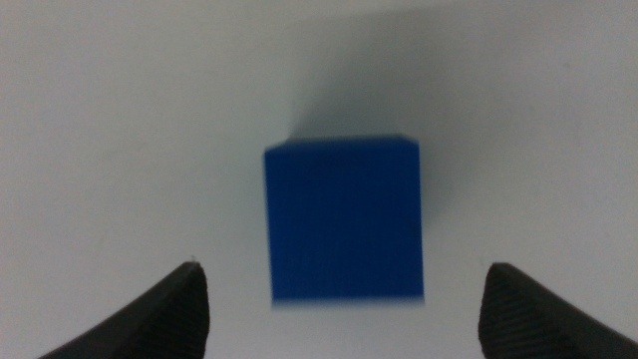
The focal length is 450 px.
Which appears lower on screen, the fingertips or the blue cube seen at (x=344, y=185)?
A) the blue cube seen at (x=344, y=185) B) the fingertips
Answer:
B) the fingertips
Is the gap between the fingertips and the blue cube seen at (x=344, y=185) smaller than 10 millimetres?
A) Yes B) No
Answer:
B) No
